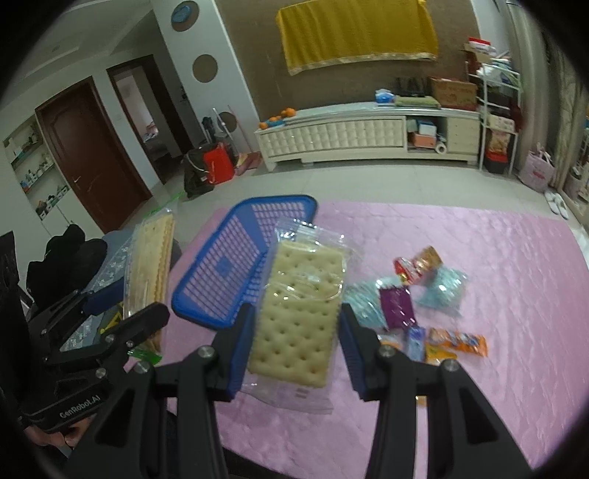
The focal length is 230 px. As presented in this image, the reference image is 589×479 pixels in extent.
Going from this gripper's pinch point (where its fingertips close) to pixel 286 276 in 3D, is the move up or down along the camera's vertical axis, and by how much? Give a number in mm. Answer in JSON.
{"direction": "up", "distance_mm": 24}

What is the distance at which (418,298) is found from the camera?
0.312 metres

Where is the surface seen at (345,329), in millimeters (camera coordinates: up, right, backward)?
(-34, 21, -91)

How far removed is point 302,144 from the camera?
153.3 cm

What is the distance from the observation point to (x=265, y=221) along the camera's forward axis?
43.9 centimetres

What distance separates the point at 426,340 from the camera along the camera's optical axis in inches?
10.10

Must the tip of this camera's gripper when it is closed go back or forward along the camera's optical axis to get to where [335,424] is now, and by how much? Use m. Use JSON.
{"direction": "forward", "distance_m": 0.095}

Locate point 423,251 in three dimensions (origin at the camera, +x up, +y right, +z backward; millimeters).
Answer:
(-1, 229, -357)

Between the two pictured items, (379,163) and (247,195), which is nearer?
(379,163)

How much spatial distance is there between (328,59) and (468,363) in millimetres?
1821

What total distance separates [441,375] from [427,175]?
1.509m

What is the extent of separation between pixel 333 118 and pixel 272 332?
1552mm

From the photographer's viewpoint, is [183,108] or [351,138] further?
[183,108]

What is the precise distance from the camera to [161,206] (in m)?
2.109

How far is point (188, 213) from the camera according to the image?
5.711ft

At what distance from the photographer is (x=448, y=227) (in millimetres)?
390

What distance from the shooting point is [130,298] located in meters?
0.136

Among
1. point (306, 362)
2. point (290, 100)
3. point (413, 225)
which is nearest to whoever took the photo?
point (306, 362)

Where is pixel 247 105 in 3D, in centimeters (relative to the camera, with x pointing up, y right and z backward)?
(130.2, -43.2, -168.6)

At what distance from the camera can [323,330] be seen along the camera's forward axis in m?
0.097

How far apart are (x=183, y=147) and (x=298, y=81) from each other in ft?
8.319

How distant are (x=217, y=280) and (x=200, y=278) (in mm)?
39

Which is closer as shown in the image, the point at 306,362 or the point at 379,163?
the point at 306,362

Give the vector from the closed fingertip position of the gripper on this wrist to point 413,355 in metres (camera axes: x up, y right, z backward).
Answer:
(-0.100, 0.154, -0.116)

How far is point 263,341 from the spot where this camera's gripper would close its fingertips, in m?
0.034

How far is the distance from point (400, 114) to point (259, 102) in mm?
1221

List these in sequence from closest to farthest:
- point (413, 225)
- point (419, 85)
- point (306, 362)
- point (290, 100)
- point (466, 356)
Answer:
1. point (306, 362)
2. point (466, 356)
3. point (413, 225)
4. point (419, 85)
5. point (290, 100)
